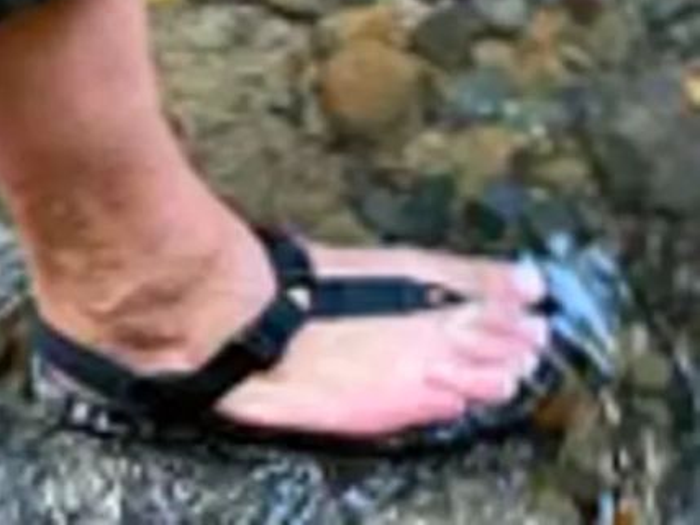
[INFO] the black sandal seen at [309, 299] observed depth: 2.04 meters
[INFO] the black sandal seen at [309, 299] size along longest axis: 0.27 meters
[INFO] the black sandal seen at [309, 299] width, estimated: 0.10 meters
